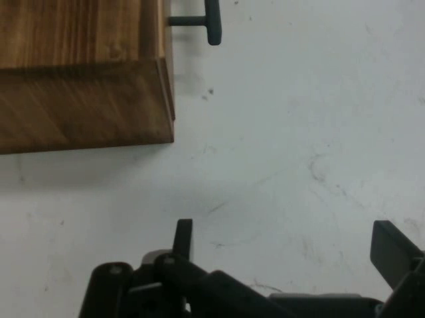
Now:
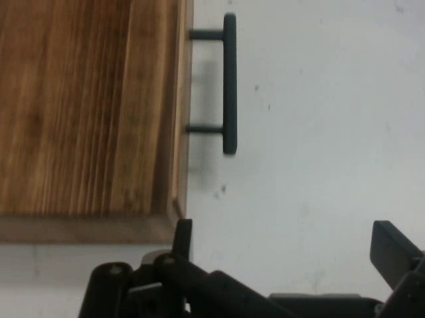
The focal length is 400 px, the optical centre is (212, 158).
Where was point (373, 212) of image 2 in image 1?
[362, 100]
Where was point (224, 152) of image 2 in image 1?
[210, 44]
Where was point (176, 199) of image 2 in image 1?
[164, 58]
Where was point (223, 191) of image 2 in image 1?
[211, 93]
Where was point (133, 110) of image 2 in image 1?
out of view
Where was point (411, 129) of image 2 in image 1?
[389, 27]
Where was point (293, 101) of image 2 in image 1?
[273, 11]
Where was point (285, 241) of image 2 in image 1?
[277, 132]
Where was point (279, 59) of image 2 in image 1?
out of view
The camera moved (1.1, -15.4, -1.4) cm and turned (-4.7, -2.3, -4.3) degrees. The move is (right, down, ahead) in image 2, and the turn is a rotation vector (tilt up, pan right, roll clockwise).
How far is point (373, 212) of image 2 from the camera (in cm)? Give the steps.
Same point in image 1: (362, 100)
Lens distortion: small
With the camera's turn undone = (362, 100) rotated by (4.7, 2.3, 4.3) degrees = (388, 77)
Disparity in y = 77 - 212 = -135 px
Pixels from centre = 77 - 158 = -81 px
Depth = (focal length * move down - pixels from centre * move ahead) / disparity = (400 * (-15.4) - (-81) * (-1.4)) / (-135) = (-6160 - 113.4) / (-135) = -6273.4 / (-135) = 46.5 cm
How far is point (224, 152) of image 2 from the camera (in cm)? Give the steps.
Same point in image 1: (210, 44)
Lens distortion: small
With the camera's turn undone = (210, 44) rotated by (4.7, 2.3, 4.3) degrees = (236, 8)
Disparity in y = 8 - 152 = -144 px
Pixels from centre = 8 - 158 = -150 px
Depth = (focal length * move down - pixels from centre * move ahead) / disparity = (400 * (-15.4) - (-150) * (-1.4)) / (-144) = (-6160 - 210) / (-144) = -6370 / (-144) = 44.2 cm
